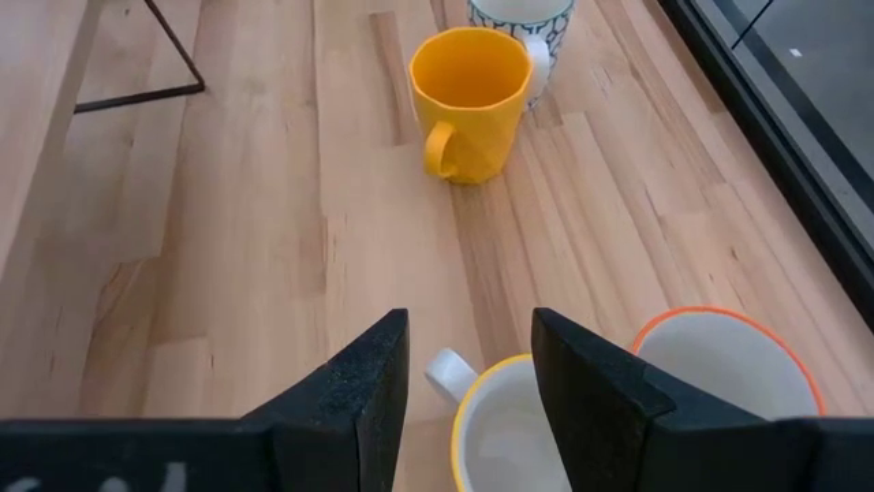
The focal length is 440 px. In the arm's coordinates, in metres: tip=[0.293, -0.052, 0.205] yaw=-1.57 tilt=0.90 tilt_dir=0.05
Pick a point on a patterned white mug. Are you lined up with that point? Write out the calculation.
Patterned white mug: at (544, 25)
Spot straight below the gripper: (474, 410)
Gap right in the picture: about 0.063 m
Gap up in the picture: about 0.278 m
Picture right, in the arm's axes = (cos(yaw), sin(yaw)) = (cos(-1.57), sin(-1.57)) = (0.001, -1.000)
Picture up, in the arm's axes = (-sin(yaw), cos(yaw)) = (1.000, 0.001)
Move = gap right * picture right + gap up * picture up = 0.063 * (0.001, -1.000) + 0.278 * (1.000, 0.001) = (0.278, -0.063) m
New position = tip + move = (0.293, -0.052) + (0.278, -0.063) = (0.571, -0.115) m
Distance to move = sqrt(0.278^2 + (-0.063)^2) = 0.285 m
Lined up (within 0.02 m)? 0.285 >= 0.02, so no
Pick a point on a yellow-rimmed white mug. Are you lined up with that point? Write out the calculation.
Yellow-rimmed white mug: at (505, 451)
Spot straight below the gripper: (474, 410)
Gap right in the picture: about 0.019 m
Gap up in the picture: about -0.011 m
Picture right, in the arm's axes = (cos(yaw), sin(yaw)) = (cos(-1.57), sin(-1.57)) = (0.001, -1.000)
Picture up, in the arm's axes = (-sin(yaw), cos(yaw)) = (1.000, 0.001)
Move = gap right * picture right + gap up * picture up = 0.019 * (0.001, -1.000) + (-0.011) * (1.000, 0.001) = (-0.011, -0.019) m
New position = tip + move = (0.293, -0.052) + (-0.011, -0.019) = (0.282, -0.071) m
Distance to move = sqrt((-0.011)^2 + (-0.019)^2) = 0.022 m
Lined up (within 0.02 m)? 0.022 >= 0.02, so no
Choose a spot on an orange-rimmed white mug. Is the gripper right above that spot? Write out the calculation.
Orange-rimmed white mug: at (702, 342)
Spot straight below the gripper: (474, 410)
Gap right in the picture: about 0.119 m
Gap up in the picture: about 0.035 m
Picture right, in the arm's axes = (cos(yaw), sin(yaw)) = (cos(-1.57), sin(-1.57)) = (0.001, -1.000)
Picture up, in the arm's axes = (-sin(yaw), cos(yaw)) = (1.000, 0.001)
Move = gap right * picture right + gap up * picture up = 0.119 * (0.001, -1.000) + 0.035 * (1.000, 0.001) = (0.035, -0.119) m
New position = tip + move = (0.293, -0.052) + (0.035, -0.119) = (0.328, -0.171) m
Distance to move = sqrt(0.035^2 + (-0.119)^2) = 0.124 m
Lined up (within 0.02 m)? 0.124 >= 0.02, so no
